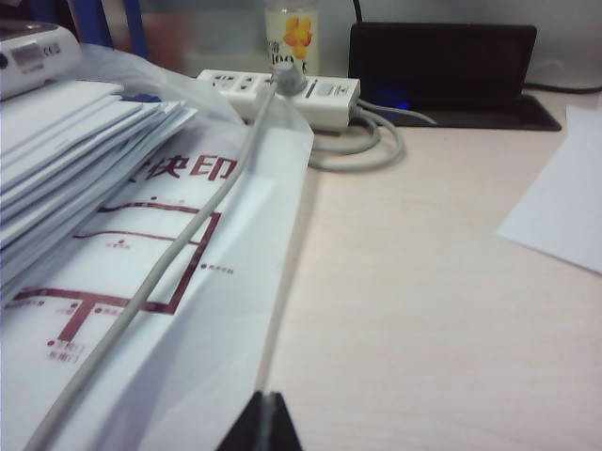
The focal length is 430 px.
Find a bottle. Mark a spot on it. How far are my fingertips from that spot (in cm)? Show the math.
Where the fingertips would meet: at (267, 397), depth ≈ 9.5 cm
Bottle: at (292, 19), depth ≈ 48.7 cm
Ahead = object depth − fingertip depth = 48.7 − 9.5 = 39.2 cm
Right of the fingertips ≈ -1.0 cm
Down from the fingertips ≈ -27.4 cm
Total distance = √(ahead² + right² + down²) = √(39.2² + (-1.0)² + (-27.4)²) = 47.8 cm
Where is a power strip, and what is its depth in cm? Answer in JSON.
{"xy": [326, 99], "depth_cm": 45.5}
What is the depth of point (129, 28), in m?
0.564
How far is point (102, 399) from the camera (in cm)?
20.5
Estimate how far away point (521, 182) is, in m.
0.398
